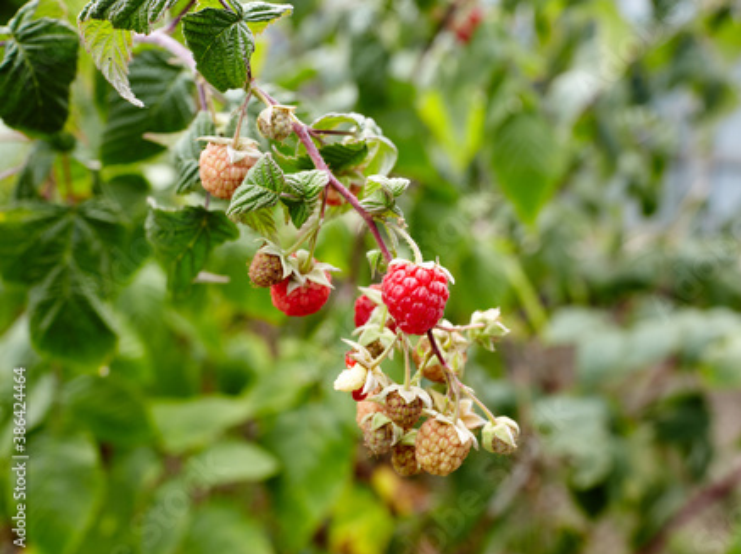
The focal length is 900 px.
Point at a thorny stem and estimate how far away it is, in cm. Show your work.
Pixel: (324, 166)
Edge pixels: (255, 83), (390, 260)
Span in the image = sqrt((390 - 255)**2 + (260 - 83)**2) = 223 px
True span ~ 6.3 cm
Depth = focal length * true span / span in the image = 900 * 6.3 / 223 = 25.4 cm
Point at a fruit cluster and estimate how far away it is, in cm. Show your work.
Pixel: (377, 310)
Edge pixels: (258, 121), (468, 449)
Span in the image = sqrt((468 - 258)**2 + (449 - 121)**2) = 389 px
True span ~ 10.9 cm
Depth = focal length * true span / span in the image = 900 * 10.9 / 389 = 25.2 cm
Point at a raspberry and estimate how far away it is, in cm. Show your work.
Pixel: (416, 295)
Edge pixels: (407, 261), (424, 332)
Span in the image = sqrt((424 - 407)**2 + (332 - 261)**2) = 73 px
True span ~ 1.9 cm
Depth = focal length * true span / span in the image = 900 * 1.9 / 73 = 23.4 cm
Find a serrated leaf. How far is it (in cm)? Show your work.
Pixel: (155, 112)
Edge pixels: (111, 163), (175, 66)
Span in the image = sqrt((175 - 111)**2 + (163 - 66)**2) = 116 px
True span ~ 4.4 cm
Depth = focal length * true span / span in the image = 900 * 4.4 / 116 = 34.1 cm
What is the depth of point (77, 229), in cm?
36.3
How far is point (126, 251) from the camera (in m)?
0.374
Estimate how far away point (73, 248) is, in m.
0.362
